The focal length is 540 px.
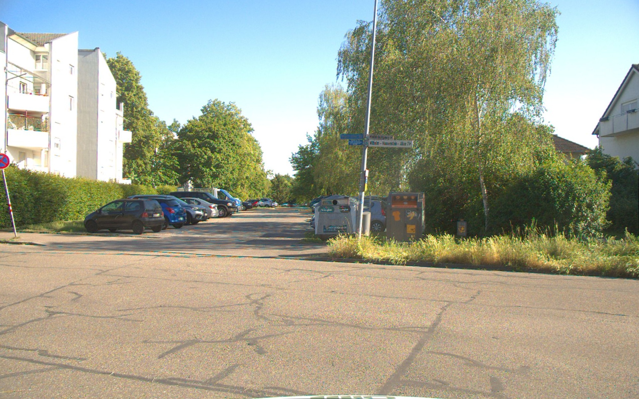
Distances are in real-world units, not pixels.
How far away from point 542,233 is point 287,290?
37.7 feet

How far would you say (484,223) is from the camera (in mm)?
20232

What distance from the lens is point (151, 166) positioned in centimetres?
7802

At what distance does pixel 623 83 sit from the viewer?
127 feet

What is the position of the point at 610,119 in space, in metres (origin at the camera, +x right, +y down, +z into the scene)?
(20.61, -5.27, 38.78)

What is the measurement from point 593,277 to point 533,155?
990cm

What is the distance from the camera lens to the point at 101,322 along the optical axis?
6.93 m

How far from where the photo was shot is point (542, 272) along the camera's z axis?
42.7ft

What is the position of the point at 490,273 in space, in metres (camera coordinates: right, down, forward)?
(3.93, 1.76, 12.77)

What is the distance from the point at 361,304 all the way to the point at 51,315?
435cm

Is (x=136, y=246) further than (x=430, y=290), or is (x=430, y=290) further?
(x=136, y=246)

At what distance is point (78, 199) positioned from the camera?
107ft

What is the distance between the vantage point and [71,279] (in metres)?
10.7

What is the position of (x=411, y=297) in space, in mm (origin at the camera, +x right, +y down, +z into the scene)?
(1444, 1602, 8960)

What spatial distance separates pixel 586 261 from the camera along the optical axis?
13302 millimetres

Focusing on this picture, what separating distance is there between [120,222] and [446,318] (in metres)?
19.1

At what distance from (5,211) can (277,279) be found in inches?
784

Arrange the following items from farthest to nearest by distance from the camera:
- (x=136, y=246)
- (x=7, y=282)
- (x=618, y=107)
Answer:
(x=618, y=107) > (x=136, y=246) > (x=7, y=282)

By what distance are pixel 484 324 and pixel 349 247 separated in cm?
880

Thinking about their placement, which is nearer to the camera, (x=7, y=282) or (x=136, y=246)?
(x=7, y=282)

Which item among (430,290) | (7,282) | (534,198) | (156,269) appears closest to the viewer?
(430,290)

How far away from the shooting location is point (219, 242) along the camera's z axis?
19.8 metres

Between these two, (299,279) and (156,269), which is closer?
(299,279)
